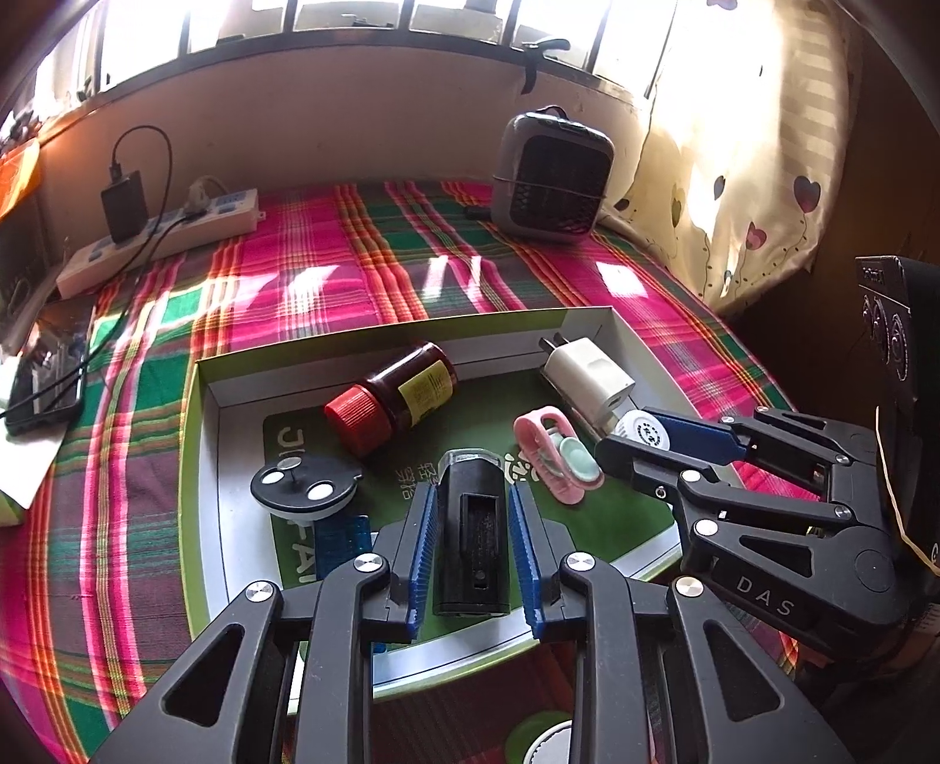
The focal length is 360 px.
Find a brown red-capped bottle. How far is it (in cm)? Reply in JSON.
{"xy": [400, 394], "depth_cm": 15.2}
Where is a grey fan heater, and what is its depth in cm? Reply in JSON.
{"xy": [553, 177], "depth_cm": 29.5}
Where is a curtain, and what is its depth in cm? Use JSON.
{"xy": [735, 177], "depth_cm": 37.4}
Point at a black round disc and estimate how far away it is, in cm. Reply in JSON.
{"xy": [303, 485], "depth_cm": 12.3}
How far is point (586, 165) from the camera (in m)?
0.288
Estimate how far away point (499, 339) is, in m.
0.200
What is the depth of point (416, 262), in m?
0.280
